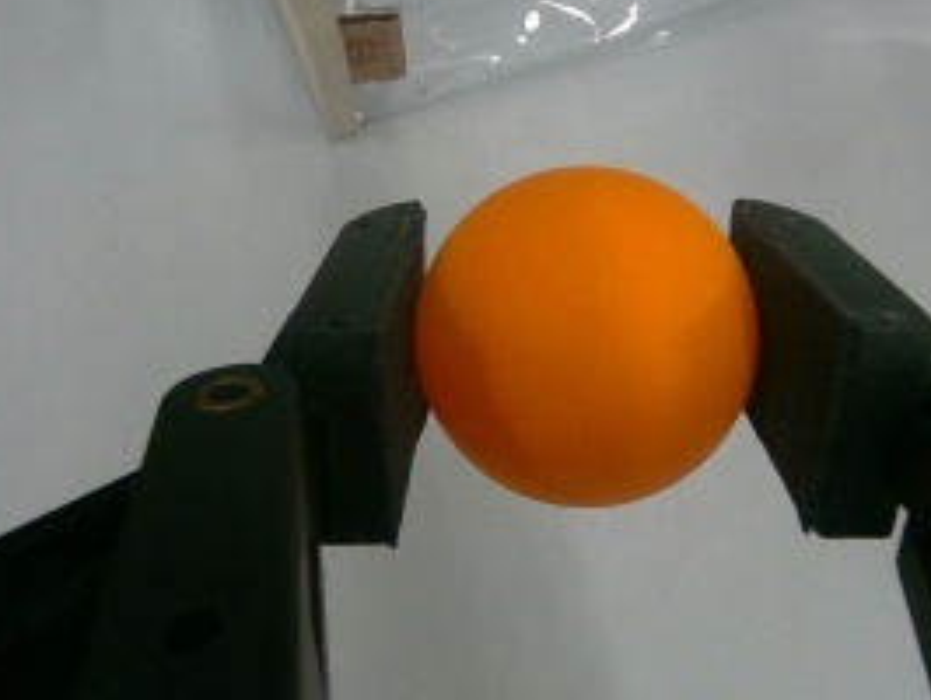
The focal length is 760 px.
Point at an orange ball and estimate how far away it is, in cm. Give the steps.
Pixel: (586, 334)
Edge pixels: (418, 336), (757, 336)
Size in the image = 757 − 418 = 339 px
Physical size ≈ 4.1 cm
Depth = focal length × physical size ÷ size in the image = 760 × 4.1 ÷ 339 = 9.2 cm
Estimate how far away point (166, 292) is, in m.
0.256
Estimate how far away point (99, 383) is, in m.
0.251
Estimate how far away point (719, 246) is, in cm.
9.4
